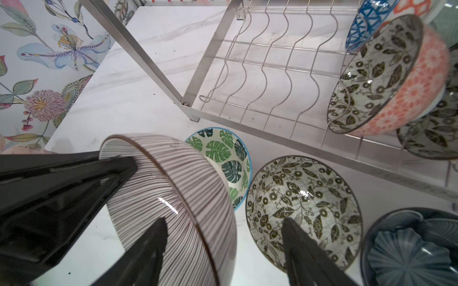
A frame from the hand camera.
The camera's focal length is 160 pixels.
Prompt: Looking at the image, how far left or right of the fingertips is the green leaf bowl seen at 223,153?
Response: Roughly 0.003 meters right for the green leaf bowl seen at 223,153.

Prompt: Looking at the image, how far left or right of the fingertips is the dark blue bowl seen at 408,247?
Response: Roughly 0.200 meters right for the dark blue bowl seen at 408,247.

Prompt: Looking at the image, how far left or right of the fingertips is the black-white floral bowl seen at 309,202?
Response: Roughly 0.120 meters right for the black-white floral bowl seen at 309,202.

Prompt: Along the gripper's pointing direction, how far is the fingertip plane from the black-white floral bowl seen at 309,202?
Response: 0.091 meters ahead.

Prompt: Estimate the camera's range to the green leaf bowl seen at 223,153.
Response: Depth: 0.271 meters.

Prompt: Please tell me if, in the camera image, the end effector must shift up or down to be aimed at the dark blue bowl seen at 408,247.
Response: I'd say down.

